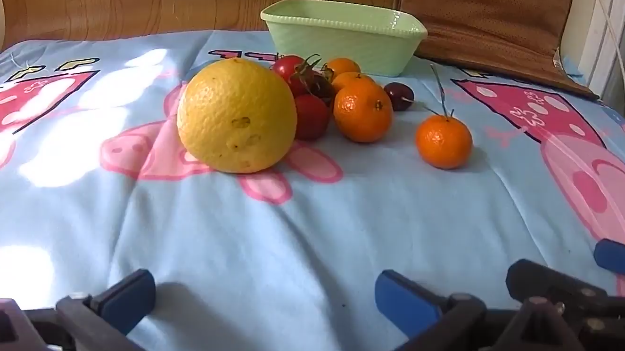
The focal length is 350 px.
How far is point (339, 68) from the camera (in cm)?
28.5
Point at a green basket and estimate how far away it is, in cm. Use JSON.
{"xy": [344, 34], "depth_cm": 30.4}
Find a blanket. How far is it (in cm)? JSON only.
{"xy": [252, 246], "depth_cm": 16.5}
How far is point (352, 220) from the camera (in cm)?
17.9
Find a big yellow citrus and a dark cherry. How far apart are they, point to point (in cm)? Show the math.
Big yellow citrus: pixel (236, 115), depth ~ 16.6 cm
Dark cherry: pixel (399, 95), depth ~ 26.3 cm
Gap in the image plane ~ 12.8 cm
Depth gap = 26.3 - 16.6 = 9.7 cm
Total distance = sqrt(gap in the image plane**2 + depth gap**2) = sqrt(12.8**2 + 9.7**2) = 16.1 cm
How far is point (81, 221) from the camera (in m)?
0.17
